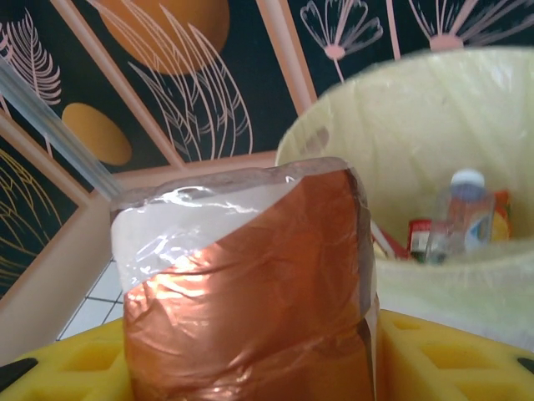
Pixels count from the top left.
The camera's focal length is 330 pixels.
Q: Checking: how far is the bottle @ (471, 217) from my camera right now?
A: It's about 354 mm away.
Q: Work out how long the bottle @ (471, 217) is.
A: It comes to about 92 mm.
